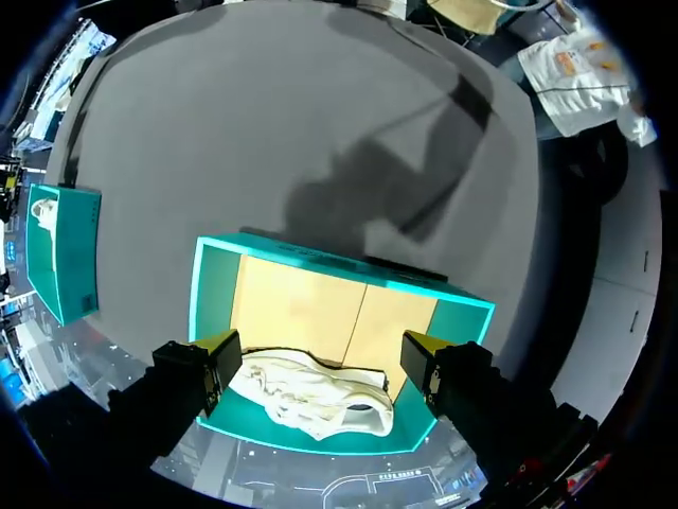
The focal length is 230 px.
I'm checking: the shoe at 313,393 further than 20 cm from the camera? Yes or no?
Yes.
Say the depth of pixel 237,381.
I'd estimate 28.9 cm.
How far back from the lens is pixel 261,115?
I'd estimate 31.9 cm.
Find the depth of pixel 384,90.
Around 32.9 cm.
